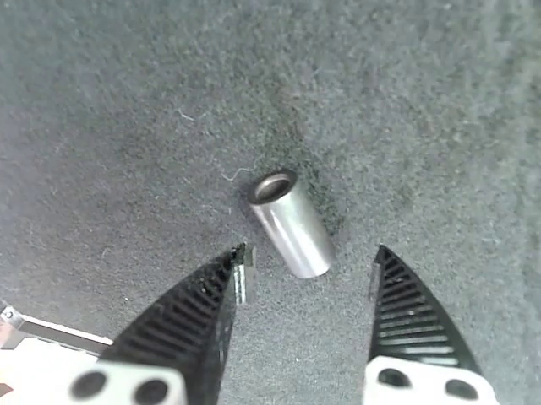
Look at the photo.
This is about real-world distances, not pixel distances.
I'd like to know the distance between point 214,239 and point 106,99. 6.8cm
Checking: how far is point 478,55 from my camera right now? 10.6cm
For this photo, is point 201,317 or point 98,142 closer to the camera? Point 201,317
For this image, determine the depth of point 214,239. 16.2cm
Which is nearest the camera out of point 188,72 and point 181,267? Point 188,72
